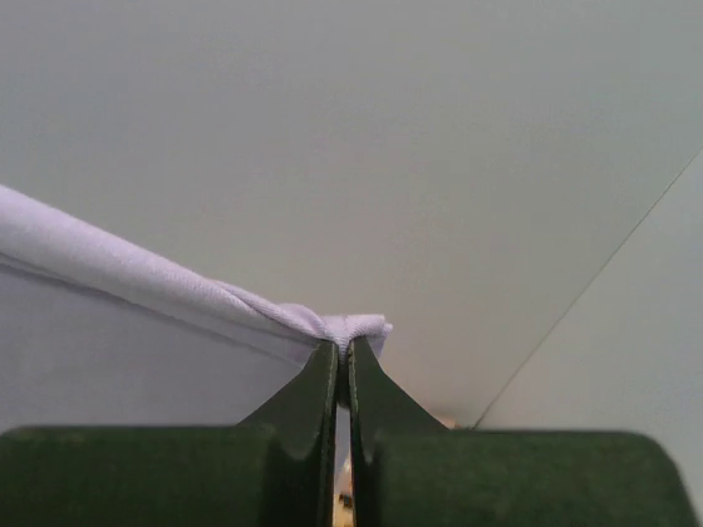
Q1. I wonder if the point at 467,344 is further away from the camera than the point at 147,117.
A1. Yes.

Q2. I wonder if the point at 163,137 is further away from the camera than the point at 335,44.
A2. Yes.

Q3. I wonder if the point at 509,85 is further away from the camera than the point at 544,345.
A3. No.

